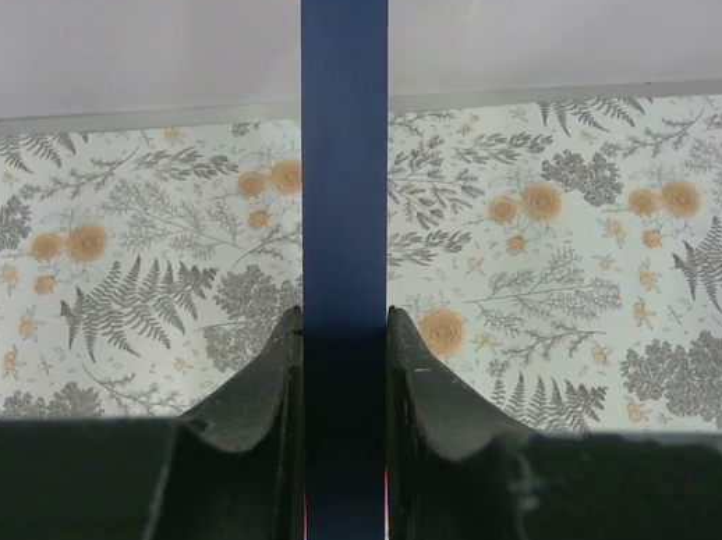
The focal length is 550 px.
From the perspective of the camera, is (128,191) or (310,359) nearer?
(310,359)

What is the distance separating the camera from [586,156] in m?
0.572

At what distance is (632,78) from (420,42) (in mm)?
251

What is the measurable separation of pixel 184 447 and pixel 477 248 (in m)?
0.524

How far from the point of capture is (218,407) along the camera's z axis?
3.24 inches

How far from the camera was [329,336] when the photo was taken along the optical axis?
0.398ft

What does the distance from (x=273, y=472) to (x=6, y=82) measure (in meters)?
0.593

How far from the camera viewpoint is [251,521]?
6.5 cm

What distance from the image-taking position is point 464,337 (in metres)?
0.529

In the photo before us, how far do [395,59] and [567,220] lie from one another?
23.9cm

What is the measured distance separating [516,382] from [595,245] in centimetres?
16.2

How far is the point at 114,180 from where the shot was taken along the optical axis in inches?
22.12

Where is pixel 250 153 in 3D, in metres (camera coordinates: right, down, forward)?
(-0.116, -0.123, 0.570)

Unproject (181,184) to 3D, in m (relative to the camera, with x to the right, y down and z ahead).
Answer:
(-0.185, -0.089, 0.561)

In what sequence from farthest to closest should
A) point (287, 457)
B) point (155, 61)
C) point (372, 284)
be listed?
point (155, 61) > point (372, 284) > point (287, 457)

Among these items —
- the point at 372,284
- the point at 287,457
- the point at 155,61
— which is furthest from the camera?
the point at 155,61

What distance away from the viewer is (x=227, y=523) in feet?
0.192

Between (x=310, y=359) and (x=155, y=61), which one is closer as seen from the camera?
(x=310, y=359)

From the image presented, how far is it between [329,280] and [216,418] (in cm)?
4.7

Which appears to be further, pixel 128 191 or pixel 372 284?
pixel 128 191

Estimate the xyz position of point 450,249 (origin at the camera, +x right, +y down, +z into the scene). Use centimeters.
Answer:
(9.0, -2.1, 54.8)

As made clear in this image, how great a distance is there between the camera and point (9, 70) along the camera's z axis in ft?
1.649

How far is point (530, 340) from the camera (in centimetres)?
52.9
